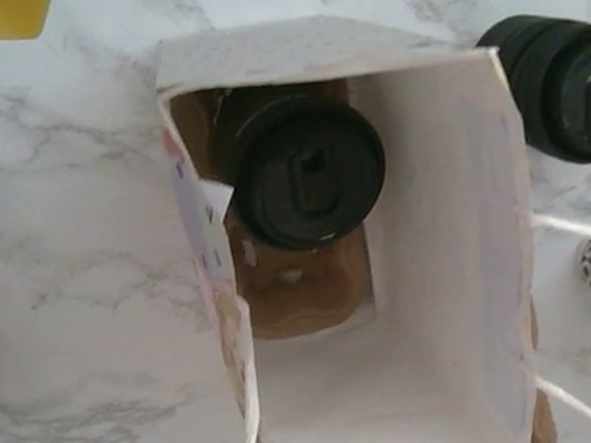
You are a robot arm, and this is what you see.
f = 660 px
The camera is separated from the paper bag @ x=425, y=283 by 15 inches.
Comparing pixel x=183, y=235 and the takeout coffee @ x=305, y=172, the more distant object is pixel x=183, y=235.
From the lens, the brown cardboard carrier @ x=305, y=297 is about 20 inches away.
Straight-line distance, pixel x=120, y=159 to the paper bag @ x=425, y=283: 9 inches.
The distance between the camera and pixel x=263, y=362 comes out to 18 inches.
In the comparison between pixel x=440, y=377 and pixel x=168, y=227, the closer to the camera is pixel x=440, y=377.
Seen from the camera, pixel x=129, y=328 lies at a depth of 20 inches.
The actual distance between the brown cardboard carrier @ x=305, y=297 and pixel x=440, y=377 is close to 6 inches.
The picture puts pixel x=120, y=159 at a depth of 18 inches.
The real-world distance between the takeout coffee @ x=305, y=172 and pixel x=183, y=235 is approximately 7 inches.
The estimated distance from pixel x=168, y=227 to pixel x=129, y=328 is 3 inches.
